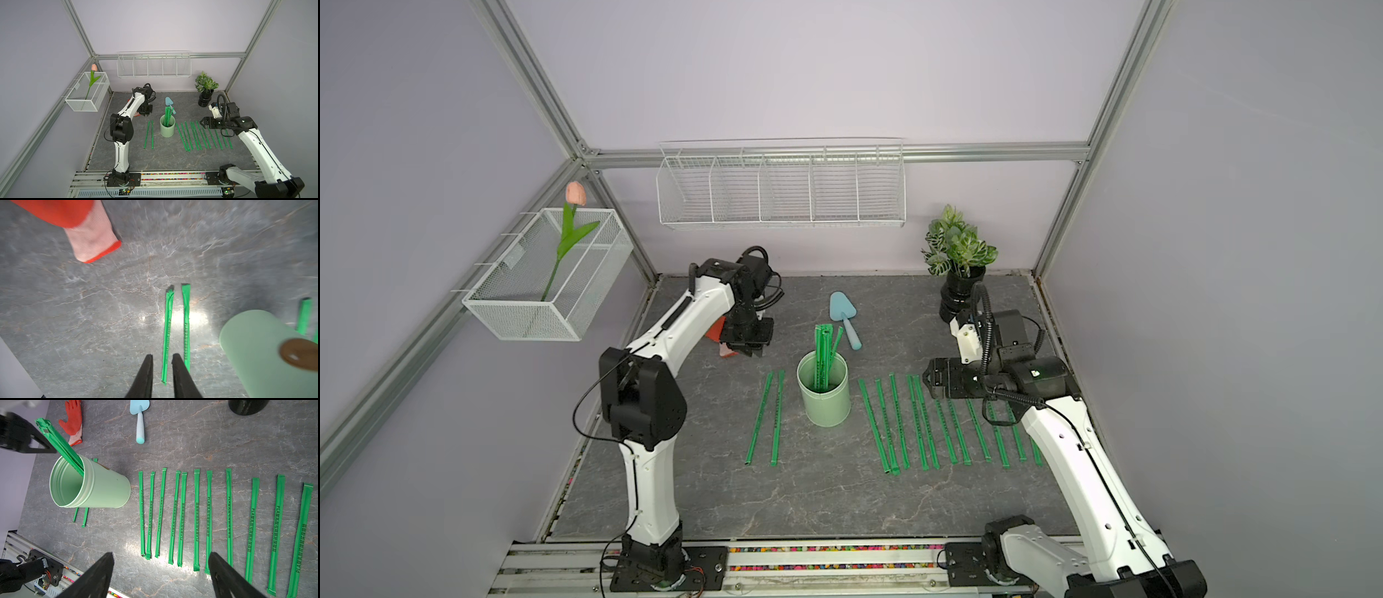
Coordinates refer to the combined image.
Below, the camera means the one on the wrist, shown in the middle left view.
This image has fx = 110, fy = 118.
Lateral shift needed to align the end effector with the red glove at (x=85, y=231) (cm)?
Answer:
To be in line with the red glove at (x=85, y=231), the fingertips should slide 10.2 centimetres left.
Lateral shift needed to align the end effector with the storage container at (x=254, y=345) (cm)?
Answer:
To be in line with the storage container at (x=254, y=345), the fingertips should slide 12.5 centimetres right.
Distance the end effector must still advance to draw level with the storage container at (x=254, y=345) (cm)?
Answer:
Counting only the direction the gripper points, the storage container at (x=254, y=345) is ahead of the jaw tips by 4.2 centimetres.
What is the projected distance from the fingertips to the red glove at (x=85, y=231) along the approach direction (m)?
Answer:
Ignoring sideways offset, the red glove at (x=85, y=231) is ahead of the fingertips along the gripper's axis by 0.113 metres.
